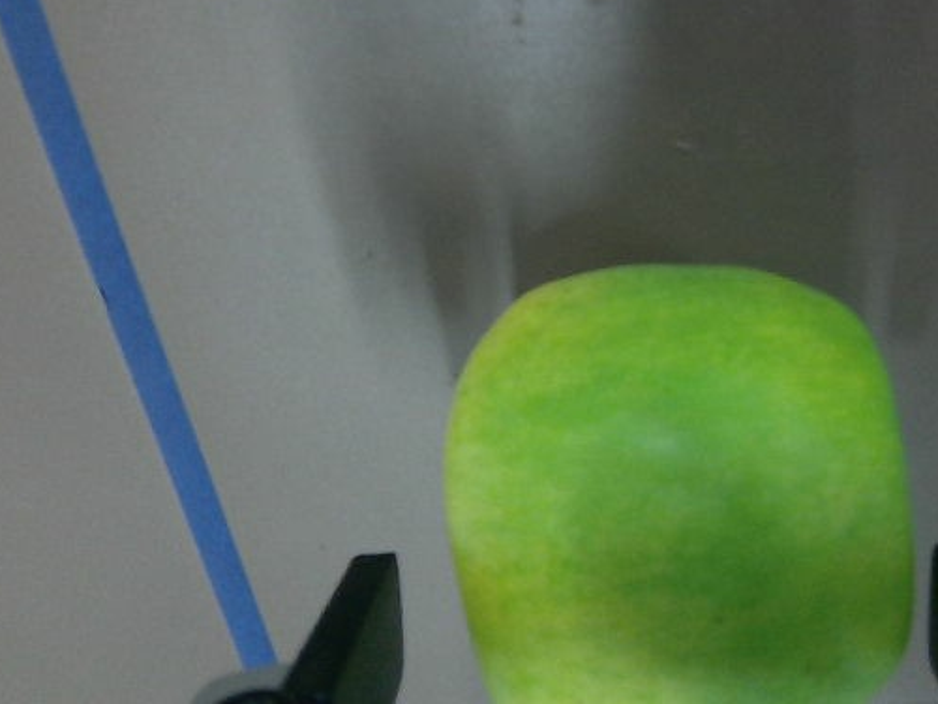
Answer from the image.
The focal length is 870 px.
Operator: distance from fingertips to the apple @ (676, 483) (centimetres)? Digits only.
Robot: 5.8
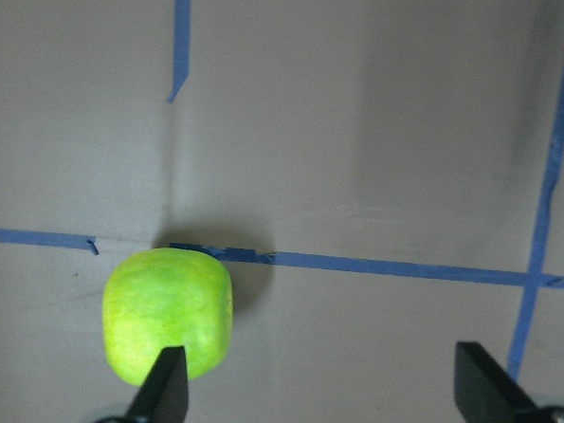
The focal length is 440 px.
Operator: distance from fingertips to the apple @ (168, 299) (centimetres)? Digits only.
Robot: 11.0
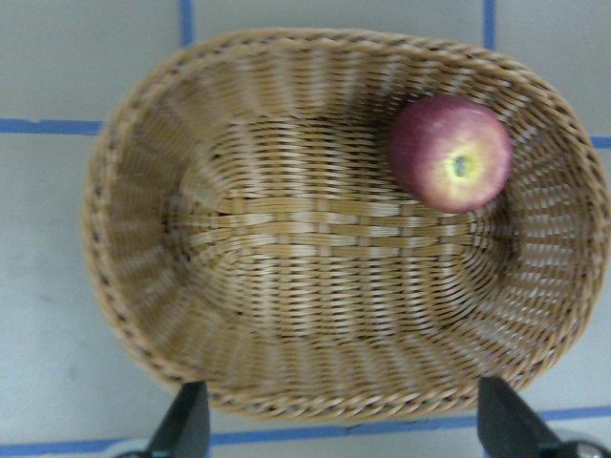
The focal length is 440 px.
Operator: distance from fingertips to the apple @ (451, 147) (centimetres)? Digits only.
Robot: 17.4
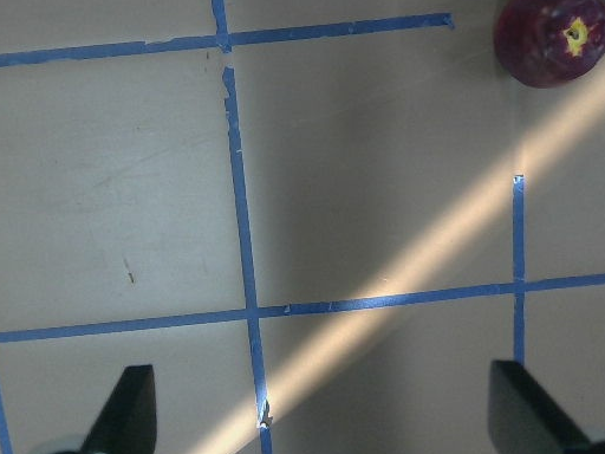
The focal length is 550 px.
Operator: distance from fingertips to the apple @ (554, 28) (centimetres)? Digits only.
Robot: 32.5
